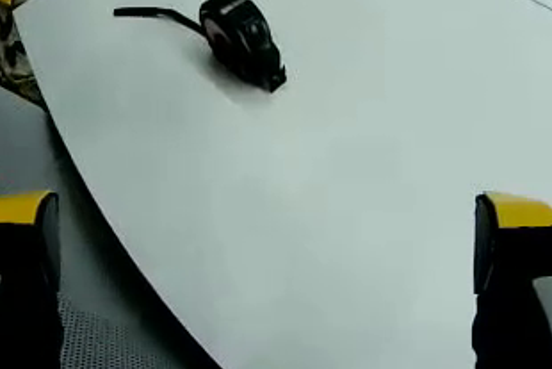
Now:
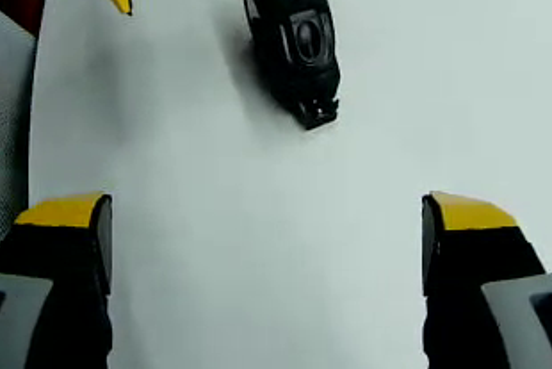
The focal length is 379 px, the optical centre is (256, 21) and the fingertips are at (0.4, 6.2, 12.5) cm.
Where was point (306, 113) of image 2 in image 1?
[267, 82]
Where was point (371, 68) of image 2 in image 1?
[306, 49]
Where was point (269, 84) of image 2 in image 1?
[237, 73]
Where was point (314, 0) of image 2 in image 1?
[251, 10]
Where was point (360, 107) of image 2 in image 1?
[303, 70]
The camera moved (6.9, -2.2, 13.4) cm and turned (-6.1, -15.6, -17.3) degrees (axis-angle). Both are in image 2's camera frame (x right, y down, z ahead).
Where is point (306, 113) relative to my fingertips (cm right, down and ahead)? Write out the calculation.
In image 1: (267, 82)
Lens distortion: small
Corrected for the turn = (267, 82) rotated by (6.1, 15.6, 17.3) degrees = (358, 59)
Disparity in y = 59 - 113 = -54 px
Pixels from centre = 59 - 21 = 38 px
Depth = (focal length * move down - pixels from centre * move ahead) / disparity = (379 * (-2.2) - 38 * 13.4) / (-54) = (-833.8 - 509.2) / (-54) = -1343 / (-54) = 24.9 cm
Right of the camera ≈ 3.4 cm
Down from the camera ≈ 6.2 cm
Offset = (right, down, depth) - fingertips = (3.4, 6.2, 24.9) - (0.4, 6.2, 12.5) = (3.0, 0.0, 12.4) cm
If I closed now, would that point be between the fingertips? no
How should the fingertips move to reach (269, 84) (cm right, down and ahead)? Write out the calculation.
In image 1: (237, 73)
Lens distortion: small
Corrected for the turn = (237, 73) rotated by (6.1, 15.6, 17.3) degrees = (331, 41)
Disparity in x = 331 - 269 = 62 px
Pixels from centre = 331 - 256 = 75 px
Depth = (focal length * move right - pixels from centre * move ahead) / disparity = (379 * 6.9 - 75 * 13.4) / 62 = (2615.1 - 1005) / 62 = 1610.1 / 62 = 26.0 cm
Right of the camera = (x - centre x) * depth / focal length = (269 - 256) * 26.0 / 379 = 0.9 cm
Down from the camera = (y - centre y) * depth / focal length = (84 - 21) * 26.0 / 379 = 4.3 cm
Offset = (right, down, depth) - fingertips = (0.9, 4.3, 26.0) - (0.4, 6.2, 12.5) = (0.5, -1.9, 13.5) cm
If I closed now, would that point be between the fingertips? no
